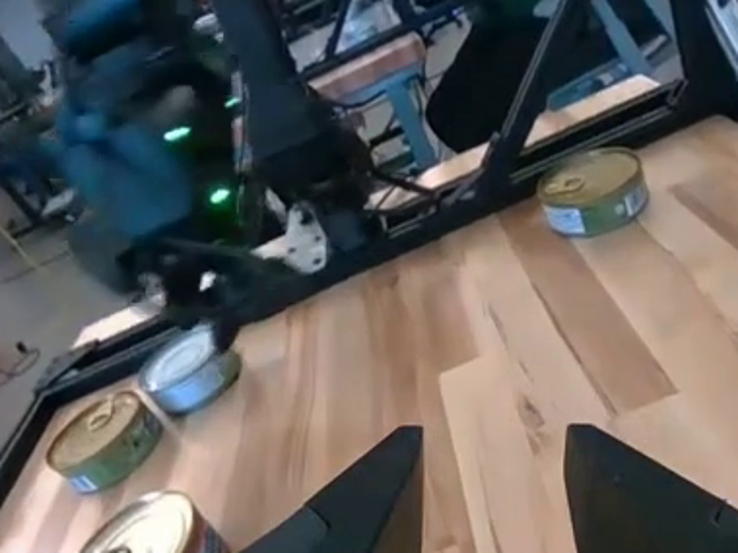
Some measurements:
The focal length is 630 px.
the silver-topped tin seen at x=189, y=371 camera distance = 53.0 cm
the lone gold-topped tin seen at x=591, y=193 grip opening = 8.3 cm
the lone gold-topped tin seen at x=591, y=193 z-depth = 49.6 cm
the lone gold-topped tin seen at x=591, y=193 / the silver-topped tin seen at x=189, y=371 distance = 36.2 cm
